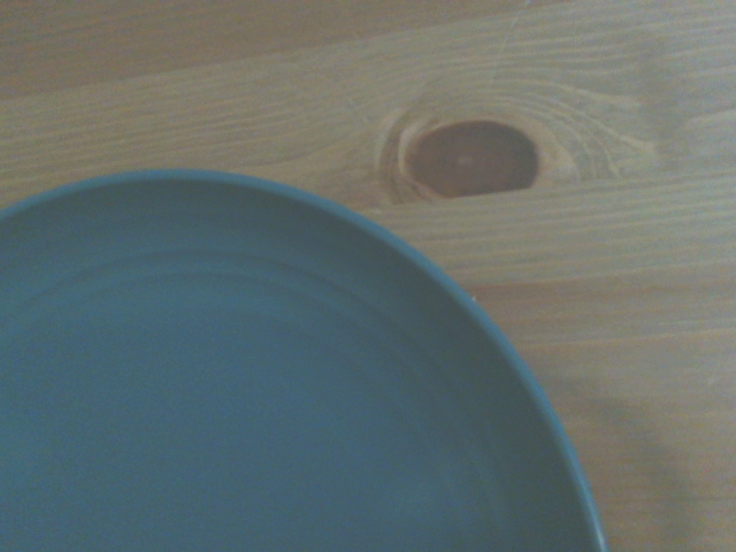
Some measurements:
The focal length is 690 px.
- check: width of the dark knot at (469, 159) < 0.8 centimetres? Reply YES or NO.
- NO
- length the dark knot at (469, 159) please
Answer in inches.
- Somewhere around 1.2 inches.
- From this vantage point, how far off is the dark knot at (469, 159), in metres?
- Close to 0.166 metres.
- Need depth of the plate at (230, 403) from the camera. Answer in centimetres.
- Roughly 16.3 centimetres.
